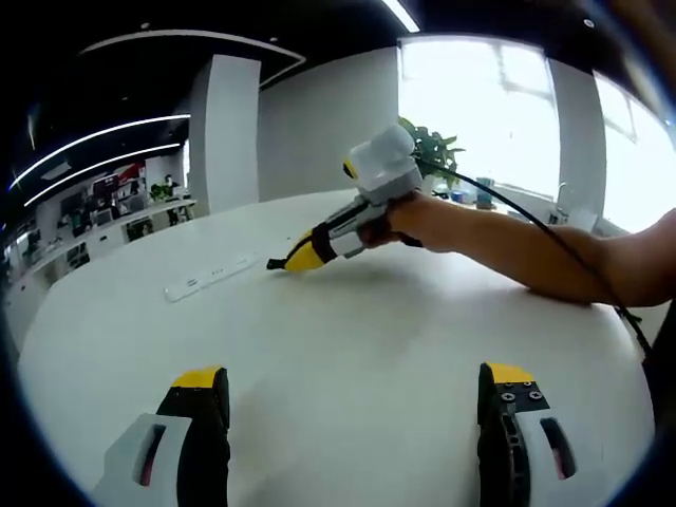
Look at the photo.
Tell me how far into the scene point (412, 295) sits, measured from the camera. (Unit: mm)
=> 247 millimetres
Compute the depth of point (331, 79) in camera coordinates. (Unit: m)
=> 2.06 metres
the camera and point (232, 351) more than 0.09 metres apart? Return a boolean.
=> true
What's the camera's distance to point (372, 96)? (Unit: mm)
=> 1952 millimetres
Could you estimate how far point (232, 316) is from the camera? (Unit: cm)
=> 20 centimetres
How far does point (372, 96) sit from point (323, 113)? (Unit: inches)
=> 26 inches
